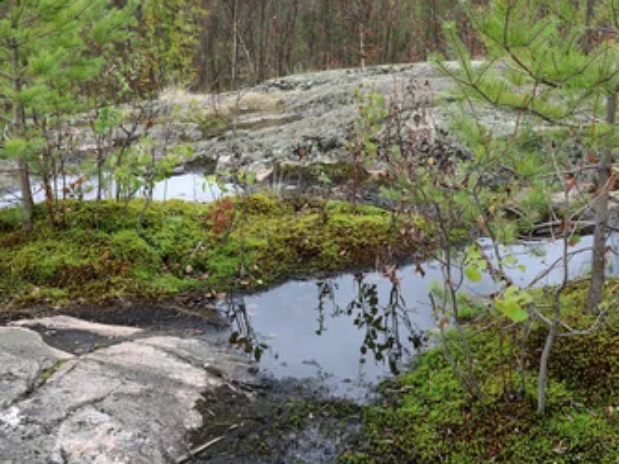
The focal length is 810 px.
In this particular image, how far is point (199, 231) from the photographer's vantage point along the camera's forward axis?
19.5 feet

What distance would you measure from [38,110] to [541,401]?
373 cm

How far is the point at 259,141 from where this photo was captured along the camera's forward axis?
329 inches

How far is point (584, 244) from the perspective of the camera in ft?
19.2

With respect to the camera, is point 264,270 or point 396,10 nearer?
point 264,270

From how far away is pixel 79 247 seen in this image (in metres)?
5.63

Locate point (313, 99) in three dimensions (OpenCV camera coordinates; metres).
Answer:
(0.05, -1.56, 9.51)

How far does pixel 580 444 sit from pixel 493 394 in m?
0.49

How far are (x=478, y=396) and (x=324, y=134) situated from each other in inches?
186

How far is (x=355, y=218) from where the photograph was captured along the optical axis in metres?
6.25

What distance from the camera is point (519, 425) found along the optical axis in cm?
342

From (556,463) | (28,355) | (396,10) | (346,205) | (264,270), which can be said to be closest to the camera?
(556,463)

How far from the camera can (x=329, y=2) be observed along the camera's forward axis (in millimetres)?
15791

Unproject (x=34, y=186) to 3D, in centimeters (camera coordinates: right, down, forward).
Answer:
(-244, -42, 753)

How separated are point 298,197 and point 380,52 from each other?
25.7ft

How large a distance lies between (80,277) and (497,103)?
3.15m

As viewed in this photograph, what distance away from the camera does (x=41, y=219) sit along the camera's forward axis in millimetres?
5898

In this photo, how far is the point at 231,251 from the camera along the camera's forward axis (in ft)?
18.7

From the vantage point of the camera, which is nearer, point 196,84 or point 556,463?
point 556,463

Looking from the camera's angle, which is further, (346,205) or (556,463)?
(346,205)

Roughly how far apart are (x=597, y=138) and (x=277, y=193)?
3893 mm

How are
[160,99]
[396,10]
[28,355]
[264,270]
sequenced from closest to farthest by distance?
[28,355] < [264,270] < [160,99] < [396,10]

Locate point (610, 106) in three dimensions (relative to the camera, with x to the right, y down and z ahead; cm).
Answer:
(137, -57, 357)
